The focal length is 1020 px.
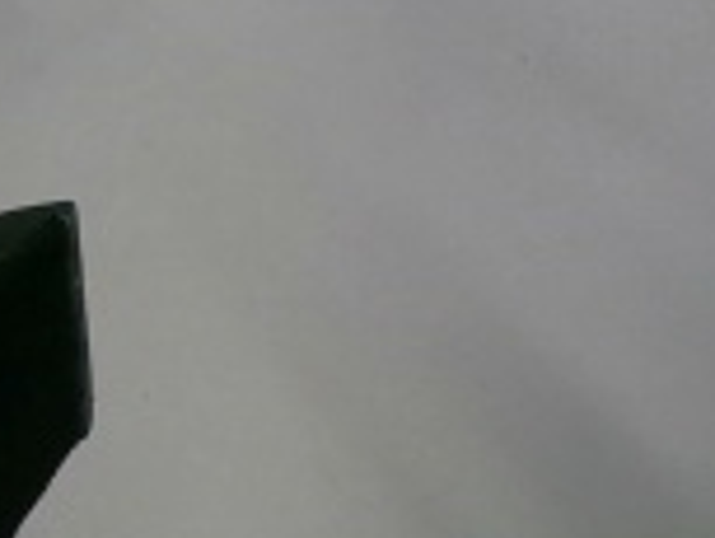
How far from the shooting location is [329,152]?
268mm

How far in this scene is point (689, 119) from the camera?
24.5 cm

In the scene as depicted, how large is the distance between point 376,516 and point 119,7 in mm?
179

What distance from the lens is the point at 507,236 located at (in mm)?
243

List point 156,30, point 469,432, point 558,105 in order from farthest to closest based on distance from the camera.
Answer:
point 156,30 > point 558,105 > point 469,432

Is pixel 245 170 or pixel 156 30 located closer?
pixel 245 170

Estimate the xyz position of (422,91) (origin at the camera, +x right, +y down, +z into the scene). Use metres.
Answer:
(0.018, -0.048, 0.270)

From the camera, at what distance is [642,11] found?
0.265 m

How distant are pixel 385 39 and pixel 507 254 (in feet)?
0.259

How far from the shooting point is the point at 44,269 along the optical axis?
0.087m

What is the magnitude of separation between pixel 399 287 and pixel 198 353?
0.050 m

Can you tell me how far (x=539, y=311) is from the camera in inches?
9.15

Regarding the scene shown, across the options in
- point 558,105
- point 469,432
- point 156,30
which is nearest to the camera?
point 469,432

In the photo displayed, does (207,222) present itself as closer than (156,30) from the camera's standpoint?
Yes

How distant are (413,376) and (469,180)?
53 millimetres

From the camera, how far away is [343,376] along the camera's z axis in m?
0.237

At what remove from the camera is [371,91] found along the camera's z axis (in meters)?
0.274

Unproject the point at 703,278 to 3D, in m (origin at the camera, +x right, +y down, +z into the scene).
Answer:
(0.079, 0.002, 0.225)

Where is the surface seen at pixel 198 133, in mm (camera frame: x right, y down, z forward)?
(-43, -38, 282)

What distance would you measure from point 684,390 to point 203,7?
7.11 inches

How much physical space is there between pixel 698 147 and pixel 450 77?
0.069 meters

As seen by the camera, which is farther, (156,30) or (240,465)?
(156,30)

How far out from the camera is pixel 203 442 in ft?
0.784
